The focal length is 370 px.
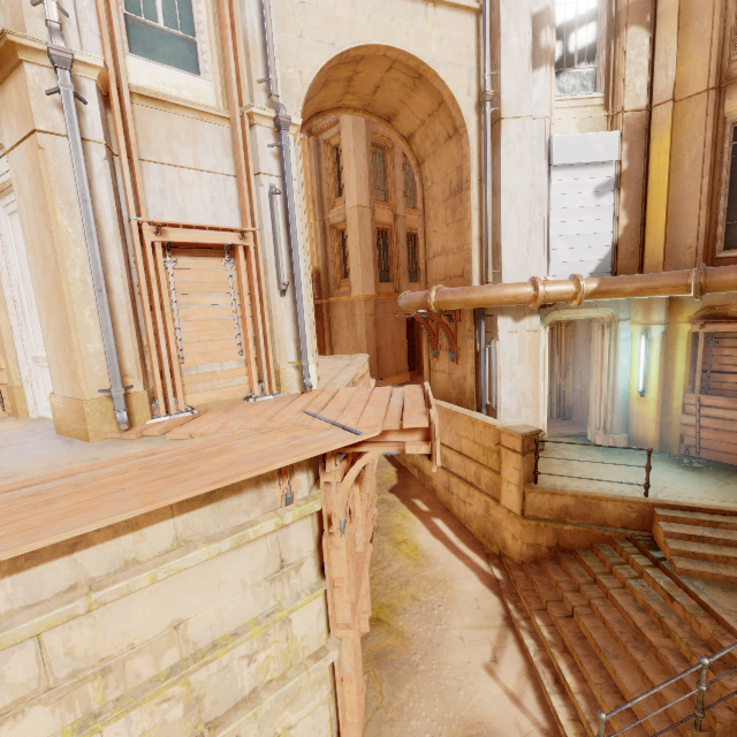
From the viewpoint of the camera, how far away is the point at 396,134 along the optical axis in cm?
1052

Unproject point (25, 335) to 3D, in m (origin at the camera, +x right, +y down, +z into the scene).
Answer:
(-5.77, -0.55, 6.21)

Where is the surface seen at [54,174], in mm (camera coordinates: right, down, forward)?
(-3772, -2333, 4430)

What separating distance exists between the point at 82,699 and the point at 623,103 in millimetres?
13238

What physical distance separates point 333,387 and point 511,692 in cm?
579

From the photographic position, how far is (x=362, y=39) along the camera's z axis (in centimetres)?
755

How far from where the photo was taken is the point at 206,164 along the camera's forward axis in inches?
226

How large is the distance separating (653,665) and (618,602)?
0.95 m

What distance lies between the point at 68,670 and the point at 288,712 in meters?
2.83

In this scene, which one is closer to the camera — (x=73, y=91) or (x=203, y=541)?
(x=203, y=541)

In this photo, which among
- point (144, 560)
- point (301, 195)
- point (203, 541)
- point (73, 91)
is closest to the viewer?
point (144, 560)

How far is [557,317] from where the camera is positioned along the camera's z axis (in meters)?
9.23

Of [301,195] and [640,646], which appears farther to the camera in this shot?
[301,195]

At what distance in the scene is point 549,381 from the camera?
12.0 m

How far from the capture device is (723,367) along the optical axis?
811cm

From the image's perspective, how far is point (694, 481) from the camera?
24.7 ft

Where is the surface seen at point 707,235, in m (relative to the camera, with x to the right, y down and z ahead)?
(7.37, -2.89, 8.01)

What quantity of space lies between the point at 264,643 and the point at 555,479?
254 inches

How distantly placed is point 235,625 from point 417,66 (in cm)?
1071

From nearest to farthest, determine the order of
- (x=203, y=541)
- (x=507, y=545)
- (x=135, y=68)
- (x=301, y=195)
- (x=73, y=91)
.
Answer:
(x=203, y=541) < (x=73, y=91) < (x=135, y=68) < (x=301, y=195) < (x=507, y=545)

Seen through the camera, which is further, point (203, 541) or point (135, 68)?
point (135, 68)

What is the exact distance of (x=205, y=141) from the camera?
18.7ft

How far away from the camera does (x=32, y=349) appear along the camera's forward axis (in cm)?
623
